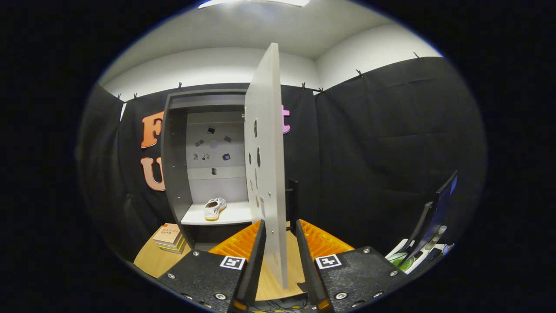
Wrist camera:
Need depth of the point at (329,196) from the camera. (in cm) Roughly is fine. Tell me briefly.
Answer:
Estimated at 117cm.
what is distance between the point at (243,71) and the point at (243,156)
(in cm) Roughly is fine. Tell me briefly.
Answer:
approx 104cm
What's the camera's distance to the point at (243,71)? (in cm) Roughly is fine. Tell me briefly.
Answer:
108cm, roughly.
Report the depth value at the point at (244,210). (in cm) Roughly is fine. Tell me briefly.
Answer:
60cm from the camera.
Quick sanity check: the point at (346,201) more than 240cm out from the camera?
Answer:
no
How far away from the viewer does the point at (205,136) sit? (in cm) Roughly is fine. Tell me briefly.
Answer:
About 69cm.
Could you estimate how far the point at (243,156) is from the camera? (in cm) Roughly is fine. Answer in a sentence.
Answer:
The camera is 76cm from the point at (243,156).
